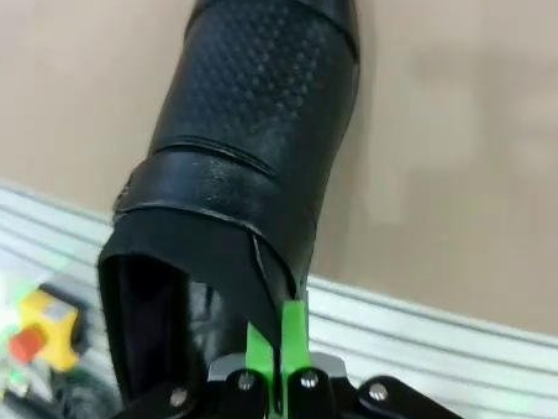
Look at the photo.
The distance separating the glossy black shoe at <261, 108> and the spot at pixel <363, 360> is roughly 35 centimetres.
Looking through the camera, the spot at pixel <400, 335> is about 41 centimetres away.
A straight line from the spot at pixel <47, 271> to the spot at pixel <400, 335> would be 44 centimetres long.
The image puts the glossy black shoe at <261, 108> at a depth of 14 centimetres.
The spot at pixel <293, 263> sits 14 centimetres from the camera.
